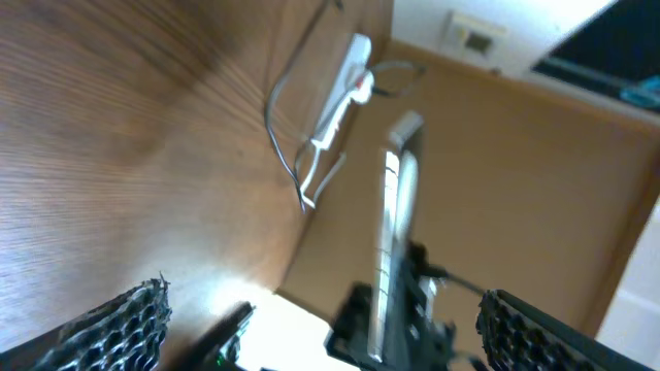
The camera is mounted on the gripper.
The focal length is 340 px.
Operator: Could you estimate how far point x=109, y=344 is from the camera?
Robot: 7.1 cm.
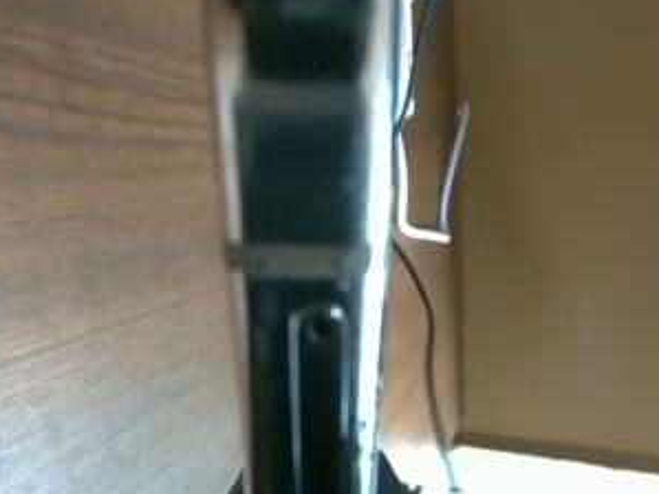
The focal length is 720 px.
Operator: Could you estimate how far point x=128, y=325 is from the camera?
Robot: 28.0 cm.
